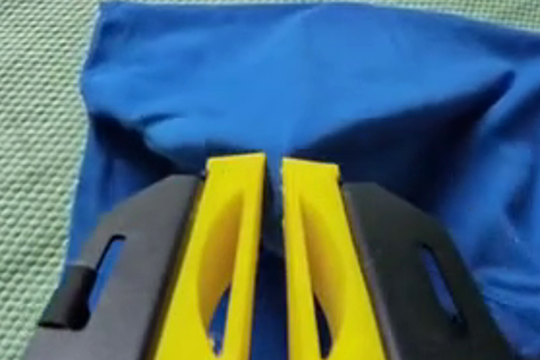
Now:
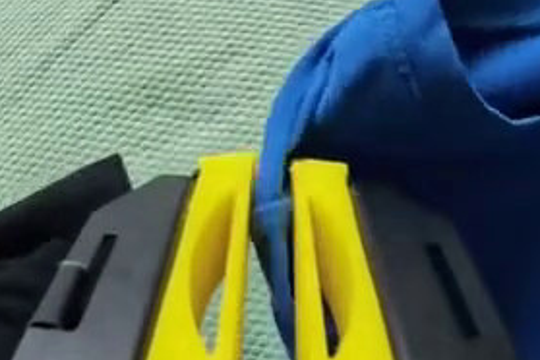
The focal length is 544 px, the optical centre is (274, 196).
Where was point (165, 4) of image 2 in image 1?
out of view
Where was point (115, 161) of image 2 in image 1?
out of view
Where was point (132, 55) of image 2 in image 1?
out of view
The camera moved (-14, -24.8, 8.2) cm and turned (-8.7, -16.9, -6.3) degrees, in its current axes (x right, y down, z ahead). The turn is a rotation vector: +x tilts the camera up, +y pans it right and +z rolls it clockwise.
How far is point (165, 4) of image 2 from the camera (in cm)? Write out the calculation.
Same point in image 1: out of view, so can't triangulate
Depth by eye ≈ 41.4 cm
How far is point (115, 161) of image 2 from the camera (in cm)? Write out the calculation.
Same point in image 1: out of view, so can't triangulate
Depth by eye ≈ 35.3 cm
